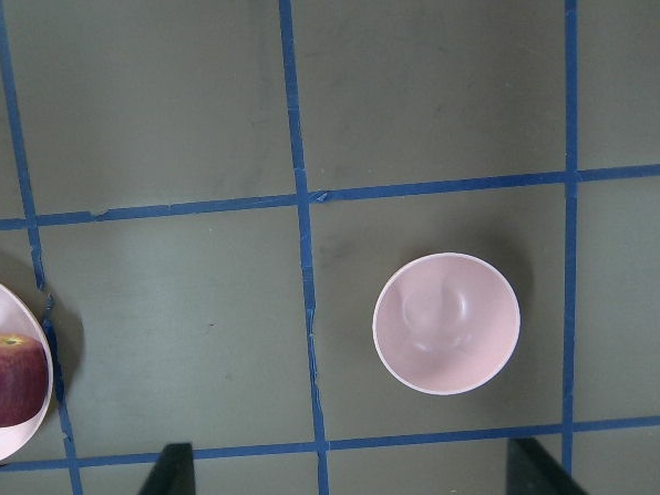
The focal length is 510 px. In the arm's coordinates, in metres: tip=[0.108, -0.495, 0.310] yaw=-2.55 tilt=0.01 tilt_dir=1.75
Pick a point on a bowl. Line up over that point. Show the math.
Bowl: at (445, 315)
Spot straight below the gripper: (326, 292)
Gap right in the picture ≈ 0.107 m
Gap up in the picture ≈ -0.022 m
Picture right, in the arm's axes = (cos(yaw), sin(yaw)) = (cos(-2.55), sin(-2.55)) = (-0.830, -0.558)
Picture up, in the arm's axes = (-sin(yaw), cos(yaw)) = (0.558, -0.830)
Move = gap right × picture right + gap up × picture up = 0.107 × (-0.830, -0.558) + (-0.022) × (0.558, -0.830) = (-0.101, -0.041) m
New position = tip + move = (0.108, -0.495) + (-0.101, -0.041) = (0.007, -0.536) m
Distance to move = √((-0.101)² + (-0.041)²) = 0.109 m
Lined up before the move (within 0.02 m)? 0.109 ≥ 0.02, so no
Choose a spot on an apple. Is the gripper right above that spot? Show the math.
Apple: at (0, 368)
Spot straight below the gripper: (326, 292)
Gap right in the picture ≈ -0.263 m
Gap up in the picture ≈ -0.045 m
Picture right, in the arm's axes = (cos(yaw), sin(yaw)) = (cos(-2.55), sin(-2.55)) = (-0.830, -0.558)
Picture up, in the arm's axes = (-sin(yaw), cos(yaw)) = (0.558, -0.830)
Move = gap right × picture right + gap up × picture up = -0.263 × (-0.830, -0.558) + (-0.045) × (0.558, -0.830) = (0.193, 0.184) m
New position = tip + move = (0.108, -0.495) + (0.193, 0.184) = (0.301, -0.311) m
Distance to move = √(0.193² + 0.184²) = 0.267 m
Lined up (within 0.02 m)? 0.267 ≥ 0.02, so no
